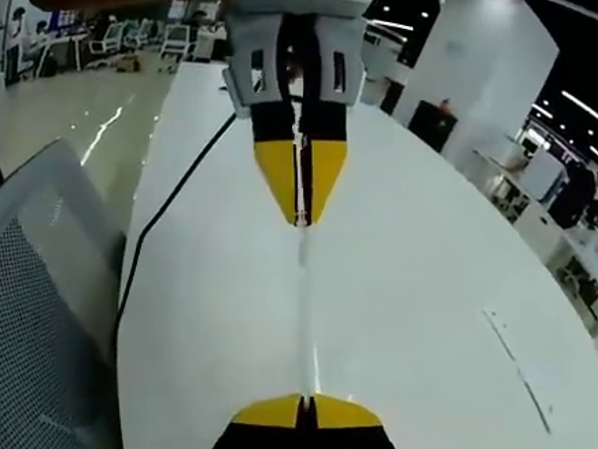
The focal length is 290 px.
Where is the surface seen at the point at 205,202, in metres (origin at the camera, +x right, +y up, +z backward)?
(-0.149, 0.037, -0.445)

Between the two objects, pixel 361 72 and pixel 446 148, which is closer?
pixel 361 72

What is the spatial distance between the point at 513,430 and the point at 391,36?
617.9cm

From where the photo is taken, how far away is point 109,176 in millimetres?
1857

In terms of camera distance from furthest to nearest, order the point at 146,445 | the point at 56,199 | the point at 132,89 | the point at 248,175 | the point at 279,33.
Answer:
the point at 132,89
the point at 248,175
the point at 56,199
the point at 146,445
the point at 279,33

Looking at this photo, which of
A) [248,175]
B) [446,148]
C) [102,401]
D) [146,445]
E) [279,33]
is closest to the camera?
[279,33]

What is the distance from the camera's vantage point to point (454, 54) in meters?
2.263

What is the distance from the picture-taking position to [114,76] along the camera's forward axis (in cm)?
376.8

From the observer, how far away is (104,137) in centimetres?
224.4

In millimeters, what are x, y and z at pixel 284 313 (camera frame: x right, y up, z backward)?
(-17, -104, -329)

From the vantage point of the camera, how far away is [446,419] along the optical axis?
0.262 m

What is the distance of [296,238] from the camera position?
44.4cm

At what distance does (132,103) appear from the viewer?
9.809 ft

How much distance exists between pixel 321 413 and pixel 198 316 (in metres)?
0.240

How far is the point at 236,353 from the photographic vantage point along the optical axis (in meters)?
0.271

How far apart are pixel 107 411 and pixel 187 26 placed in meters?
5.392

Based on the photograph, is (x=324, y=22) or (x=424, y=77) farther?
(x=424, y=77)

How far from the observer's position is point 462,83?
2.230m

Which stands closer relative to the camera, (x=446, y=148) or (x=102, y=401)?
(x=102, y=401)

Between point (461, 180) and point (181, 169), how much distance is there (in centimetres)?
103.9

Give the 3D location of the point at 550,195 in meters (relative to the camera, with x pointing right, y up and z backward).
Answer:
(2.018, 0.307, -1.688)

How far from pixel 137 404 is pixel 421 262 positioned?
48.9cm

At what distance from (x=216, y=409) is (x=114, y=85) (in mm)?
4850
